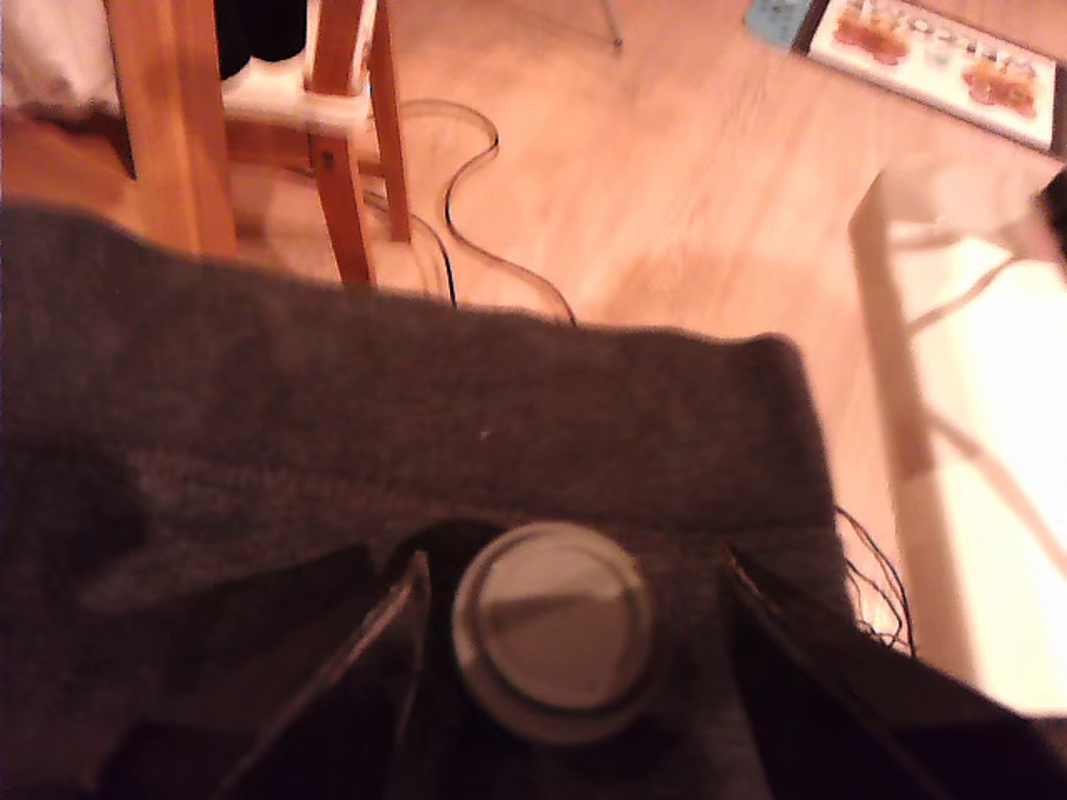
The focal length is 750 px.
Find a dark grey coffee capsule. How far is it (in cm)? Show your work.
Position in the image: (554, 632)
Endpoints: (555, 522), (555, 744)
Apparent size = 744 - 522 = 222 px
True size: about 3.5 cm
Distance = focal length * true size / apparent size = 750 * 3.5 / 222 = 11.8 cm
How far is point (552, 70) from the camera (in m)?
1.542
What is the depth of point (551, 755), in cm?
14.3
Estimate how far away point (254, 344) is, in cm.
18.1
